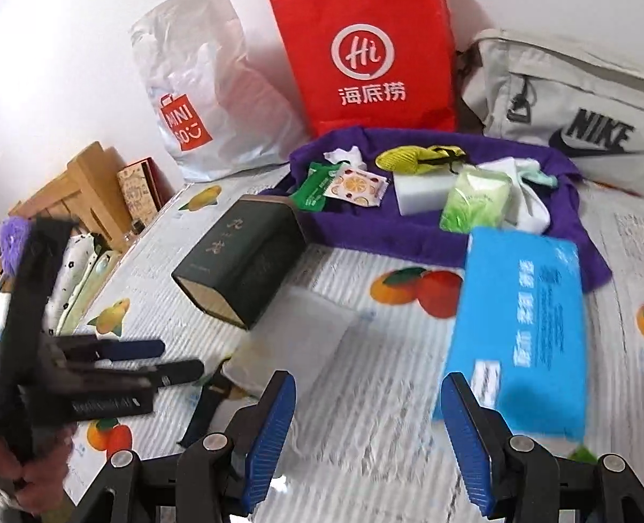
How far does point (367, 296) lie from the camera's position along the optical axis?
288 mm

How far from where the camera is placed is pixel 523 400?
13.4cm

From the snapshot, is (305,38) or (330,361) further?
(305,38)

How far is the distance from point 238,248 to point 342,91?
0.979 feet

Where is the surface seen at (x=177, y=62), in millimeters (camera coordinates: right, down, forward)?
(-218, -291, 384)

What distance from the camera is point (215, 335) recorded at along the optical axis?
1.006ft

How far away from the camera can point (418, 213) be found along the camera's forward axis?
1.106ft

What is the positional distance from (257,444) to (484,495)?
0.060 meters

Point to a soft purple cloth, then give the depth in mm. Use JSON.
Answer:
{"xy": [373, 231], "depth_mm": 304}

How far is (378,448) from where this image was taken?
19.0cm

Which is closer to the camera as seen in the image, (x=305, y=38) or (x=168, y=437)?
(x=168, y=437)

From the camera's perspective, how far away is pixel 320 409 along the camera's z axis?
0.223m

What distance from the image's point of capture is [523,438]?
65 millimetres

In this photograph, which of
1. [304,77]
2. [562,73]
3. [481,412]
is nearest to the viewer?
[481,412]

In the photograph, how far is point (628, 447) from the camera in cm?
12.1

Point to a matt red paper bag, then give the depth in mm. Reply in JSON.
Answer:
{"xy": [367, 49], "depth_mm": 376}

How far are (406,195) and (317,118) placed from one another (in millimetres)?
246

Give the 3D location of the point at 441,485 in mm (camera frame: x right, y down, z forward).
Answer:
(70, 138, 159)

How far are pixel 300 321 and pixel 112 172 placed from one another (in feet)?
2.990

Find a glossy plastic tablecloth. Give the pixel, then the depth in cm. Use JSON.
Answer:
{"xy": [629, 263], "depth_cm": 22.0}
